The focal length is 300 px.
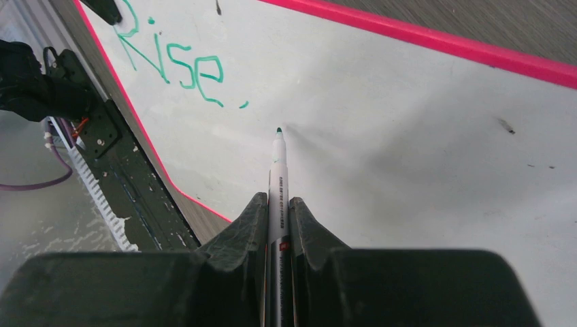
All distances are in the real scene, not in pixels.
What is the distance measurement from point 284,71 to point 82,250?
0.523 m

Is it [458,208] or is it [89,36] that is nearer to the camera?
[458,208]

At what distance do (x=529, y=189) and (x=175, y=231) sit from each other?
1.394ft

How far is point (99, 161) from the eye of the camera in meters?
0.490

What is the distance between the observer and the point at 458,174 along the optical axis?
0.150 m

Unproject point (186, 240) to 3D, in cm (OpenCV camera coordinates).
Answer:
(-14.6, 11.0, 43.8)

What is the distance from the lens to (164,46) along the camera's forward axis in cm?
20.1

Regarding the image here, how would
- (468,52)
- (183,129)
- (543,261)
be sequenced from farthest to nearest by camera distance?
1. (183,129)
2. (543,261)
3. (468,52)

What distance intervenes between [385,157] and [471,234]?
7.2 centimetres

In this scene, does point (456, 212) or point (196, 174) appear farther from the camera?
point (196, 174)

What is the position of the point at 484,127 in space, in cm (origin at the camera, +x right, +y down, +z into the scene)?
(8.6, -1.7, 12.6)

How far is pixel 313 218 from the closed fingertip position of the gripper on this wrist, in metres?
0.040

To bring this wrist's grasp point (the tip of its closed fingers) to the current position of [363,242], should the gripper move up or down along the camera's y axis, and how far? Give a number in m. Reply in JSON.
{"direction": "down", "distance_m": 0.045}

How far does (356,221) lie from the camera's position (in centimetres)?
23.0

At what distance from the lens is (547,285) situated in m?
0.173

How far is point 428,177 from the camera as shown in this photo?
0.162 metres

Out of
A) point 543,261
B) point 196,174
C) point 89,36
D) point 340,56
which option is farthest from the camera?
point 89,36

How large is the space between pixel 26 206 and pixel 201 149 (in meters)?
0.496

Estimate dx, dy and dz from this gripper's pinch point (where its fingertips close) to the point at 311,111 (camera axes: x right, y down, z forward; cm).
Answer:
(1.9, -5.1, 2.3)

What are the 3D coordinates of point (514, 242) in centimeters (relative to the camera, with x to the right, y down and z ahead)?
(12.8, 4.2, 16.2)

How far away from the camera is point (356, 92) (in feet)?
0.482

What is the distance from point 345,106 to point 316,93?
0.057 feet

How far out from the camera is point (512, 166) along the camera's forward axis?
132mm

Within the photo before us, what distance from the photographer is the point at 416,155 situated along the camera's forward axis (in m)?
0.156

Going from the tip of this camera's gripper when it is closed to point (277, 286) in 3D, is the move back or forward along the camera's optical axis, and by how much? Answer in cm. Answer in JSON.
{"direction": "back", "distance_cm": 4.9}

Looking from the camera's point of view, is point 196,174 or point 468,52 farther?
point 196,174

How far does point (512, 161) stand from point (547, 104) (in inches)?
1.22
